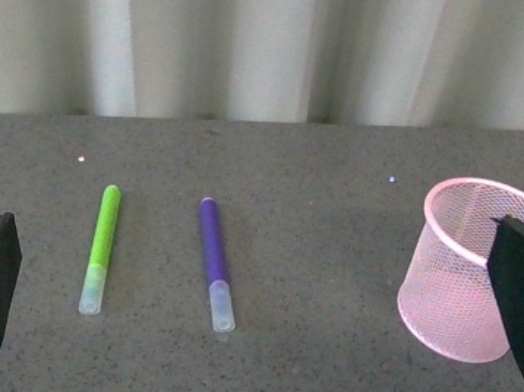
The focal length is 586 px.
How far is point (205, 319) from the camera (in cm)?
42.2
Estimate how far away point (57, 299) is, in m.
0.43
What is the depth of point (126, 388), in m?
0.37
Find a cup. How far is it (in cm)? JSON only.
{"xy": [470, 268], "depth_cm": 35.7}
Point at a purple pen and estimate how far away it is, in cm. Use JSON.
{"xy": [215, 259], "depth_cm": 46.3}
